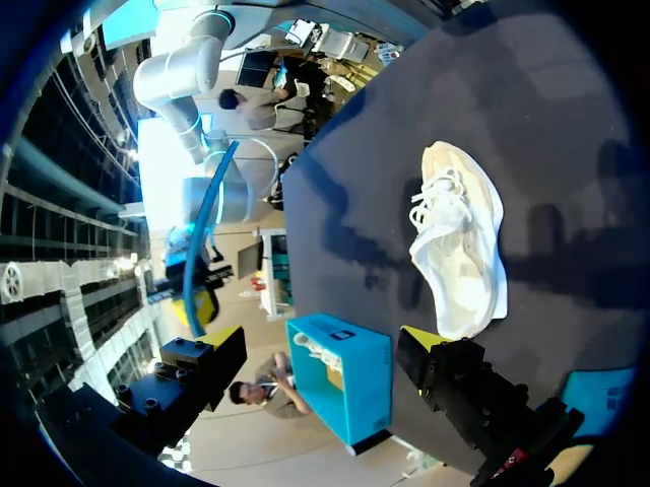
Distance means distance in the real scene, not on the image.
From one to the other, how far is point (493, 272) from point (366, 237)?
0.341 m

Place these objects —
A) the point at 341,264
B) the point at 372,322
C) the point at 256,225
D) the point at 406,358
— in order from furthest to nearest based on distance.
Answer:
1. the point at 256,225
2. the point at 341,264
3. the point at 372,322
4. the point at 406,358

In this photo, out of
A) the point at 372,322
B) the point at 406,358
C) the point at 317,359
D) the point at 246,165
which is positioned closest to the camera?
the point at 406,358

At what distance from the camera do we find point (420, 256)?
0.219 m

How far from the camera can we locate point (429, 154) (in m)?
0.268

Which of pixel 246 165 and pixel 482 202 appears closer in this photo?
pixel 482 202

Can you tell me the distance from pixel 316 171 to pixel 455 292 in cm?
61.6

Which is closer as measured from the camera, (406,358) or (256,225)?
(406,358)

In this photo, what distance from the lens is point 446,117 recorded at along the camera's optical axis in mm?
278

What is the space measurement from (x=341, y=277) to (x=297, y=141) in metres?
1.992

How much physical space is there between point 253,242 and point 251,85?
1.943 meters

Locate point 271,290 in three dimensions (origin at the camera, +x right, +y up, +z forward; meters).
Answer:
(-0.440, -0.360, 1.792)

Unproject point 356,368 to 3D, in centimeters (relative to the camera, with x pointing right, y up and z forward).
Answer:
(7.3, -25.5, 40.3)

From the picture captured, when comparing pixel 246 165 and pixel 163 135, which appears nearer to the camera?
pixel 163 135

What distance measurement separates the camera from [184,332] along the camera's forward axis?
2.014 metres

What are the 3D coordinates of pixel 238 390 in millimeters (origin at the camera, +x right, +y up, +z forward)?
(-669, -1118, 1335)

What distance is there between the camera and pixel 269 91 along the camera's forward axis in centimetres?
155.0

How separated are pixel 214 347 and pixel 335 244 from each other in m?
0.584

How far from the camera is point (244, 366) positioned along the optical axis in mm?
2225

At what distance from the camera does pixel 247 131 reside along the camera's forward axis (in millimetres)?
1787

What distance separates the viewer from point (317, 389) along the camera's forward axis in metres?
0.689

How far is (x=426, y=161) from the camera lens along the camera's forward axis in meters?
0.275

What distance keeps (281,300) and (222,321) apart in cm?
95.0
